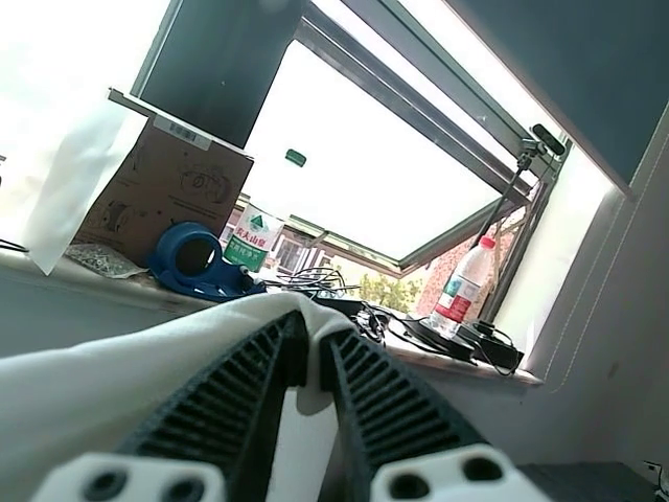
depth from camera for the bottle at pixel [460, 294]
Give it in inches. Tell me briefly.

46.1 inches.

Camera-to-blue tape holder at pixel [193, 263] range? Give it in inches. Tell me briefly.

I'd estimate 25.8 inches.

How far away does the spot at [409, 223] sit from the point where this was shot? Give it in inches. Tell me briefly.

Maybe 50.0 inches.

